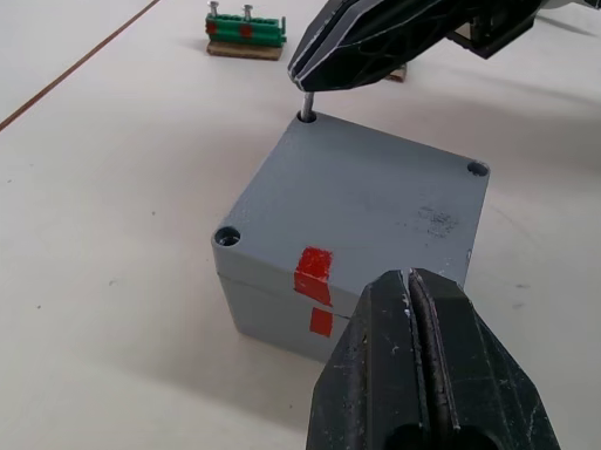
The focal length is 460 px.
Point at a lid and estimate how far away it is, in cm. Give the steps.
Pixel: (380, 205)
Edge pixels: (246, 188), (469, 256)
Size in the image = √((469 - 246)² + (256 - 188)²) = 233 px
Physical size ≈ 7.4 cm
Distance = focal length · physical size / size in the image = 460 · 7.4 / 233 = 14.6 cm
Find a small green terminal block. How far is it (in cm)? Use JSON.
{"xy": [243, 32], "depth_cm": 27.7}
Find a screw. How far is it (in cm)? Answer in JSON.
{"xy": [306, 115], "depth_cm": 17.3}
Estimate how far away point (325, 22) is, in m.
0.16
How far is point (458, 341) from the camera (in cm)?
6.9
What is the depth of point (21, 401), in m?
0.15
